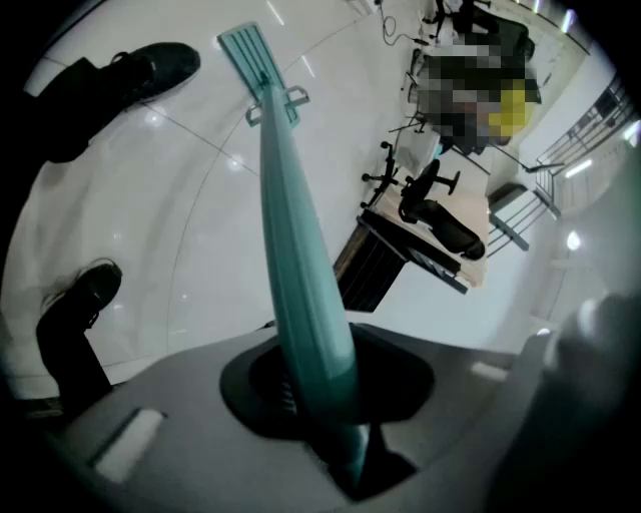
[request] How far is the surface at 442,325 from the surface at 382,303 in meters? Roughly is fine.
[reply] 1.3 metres
[request] How far is the surface at 257,227 from the surface at 409,275 in meters? Roughly is fine.
[reply] 2.8 metres
[request] How far is the surface at 223,190 from the surface at 360,182 in meters? Roughly is fine.
[reply] 1.1 metres
[request] please estimate depth for the surface at 449,166
[meters] Roughly is fine.
[reply] 2.2 metres
[request] In this picture, how far from the camera is the surface at 223,190 in meters? Roughly is fine.
[reply] 0.4 metres
[request] How far is the surface at 360,182 from me, looking through this camera in meters? Roughly is fine.
[reply] 1.2 metres
[request] How far does the camera sit from the surface at 257,227 in meters? Roughly is fine.
[reply] 0.5 metres
